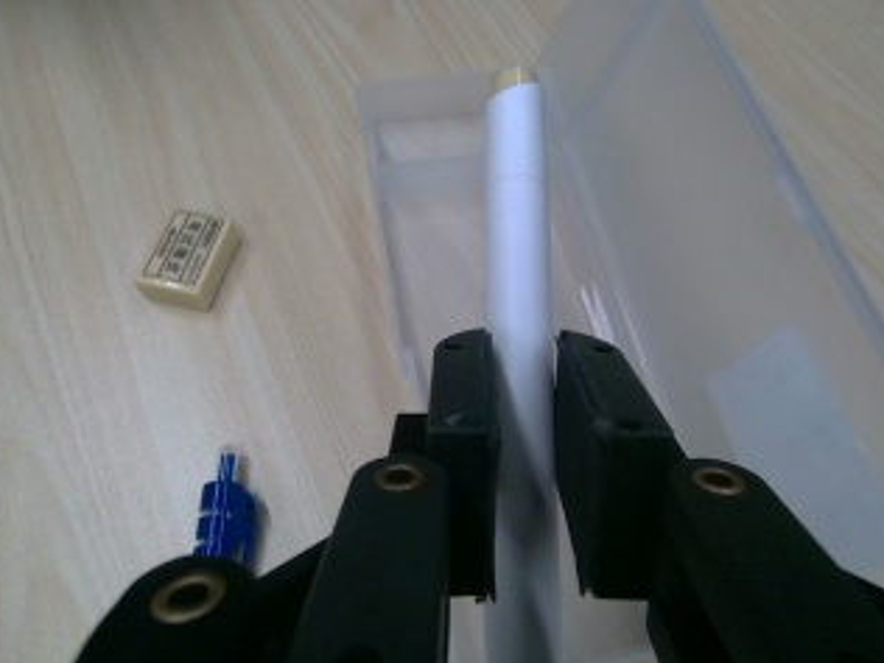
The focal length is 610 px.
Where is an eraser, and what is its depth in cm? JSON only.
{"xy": [183, 272], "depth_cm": 19.9}
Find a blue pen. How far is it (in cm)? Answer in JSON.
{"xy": [225, 535], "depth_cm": 16.6}
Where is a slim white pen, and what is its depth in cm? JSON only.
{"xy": [524, 608], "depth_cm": 8.5}
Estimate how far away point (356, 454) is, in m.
0.189
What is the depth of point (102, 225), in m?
0.221
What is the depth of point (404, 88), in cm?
25.5
